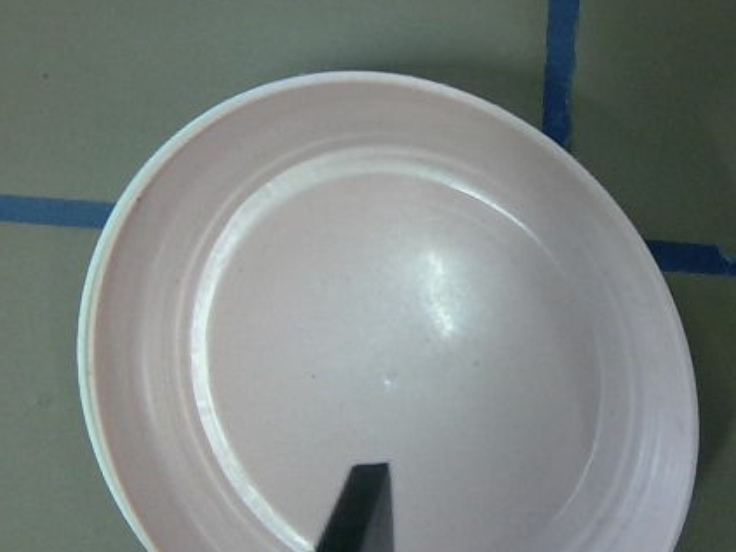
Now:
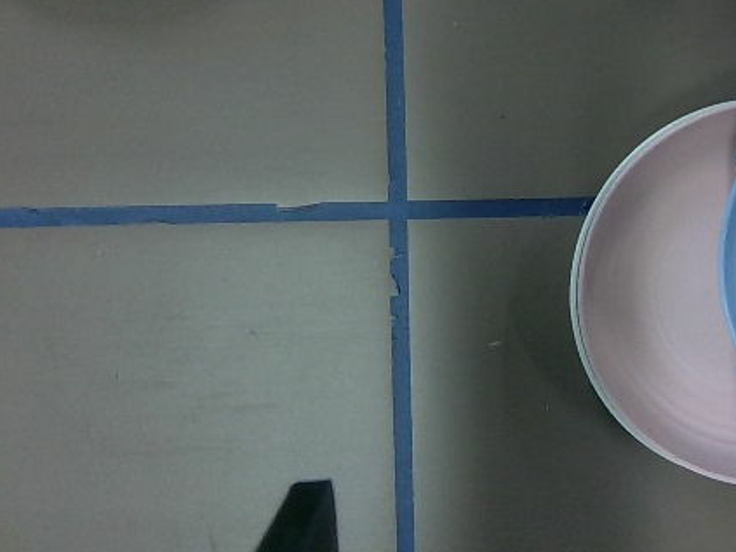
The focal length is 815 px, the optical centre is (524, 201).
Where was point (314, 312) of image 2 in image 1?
out of view
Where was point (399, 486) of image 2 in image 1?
out of view
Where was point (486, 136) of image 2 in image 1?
[25, 105]
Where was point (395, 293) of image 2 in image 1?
out of view
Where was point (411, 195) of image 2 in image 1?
out of view
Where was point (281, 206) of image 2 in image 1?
out of view
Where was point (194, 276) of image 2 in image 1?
out of view
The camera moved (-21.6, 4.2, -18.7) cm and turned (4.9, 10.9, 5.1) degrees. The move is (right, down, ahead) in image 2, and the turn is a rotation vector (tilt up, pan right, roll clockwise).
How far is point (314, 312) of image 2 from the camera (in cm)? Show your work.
Match in image 1: out of view, so can't triangulate
Depth by eye: about 44.8 cm
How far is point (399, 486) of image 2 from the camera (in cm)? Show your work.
Match in image 1: out of view, so can't triangulate
Depth by eye: about 46.0 cm
